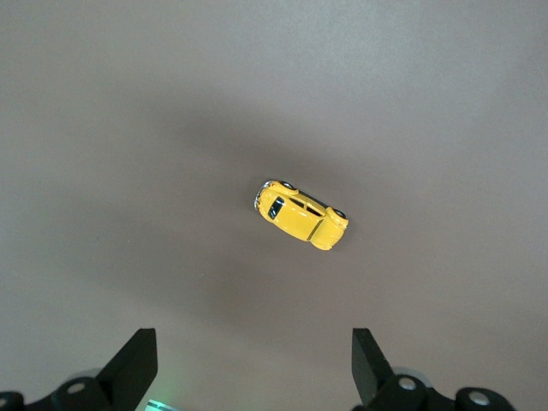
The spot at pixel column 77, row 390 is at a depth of 102 mm.
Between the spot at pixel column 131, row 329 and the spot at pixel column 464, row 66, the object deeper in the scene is the spot at pixel column 131, row 329.
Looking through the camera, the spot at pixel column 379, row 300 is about 431 mm away.
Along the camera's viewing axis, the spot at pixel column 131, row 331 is 479 mm out.
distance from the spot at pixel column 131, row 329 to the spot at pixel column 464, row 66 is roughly 528 mm
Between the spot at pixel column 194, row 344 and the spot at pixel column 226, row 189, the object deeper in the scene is the spot at pixel column 194, row 344.
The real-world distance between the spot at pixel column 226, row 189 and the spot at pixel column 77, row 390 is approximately 298 mm.
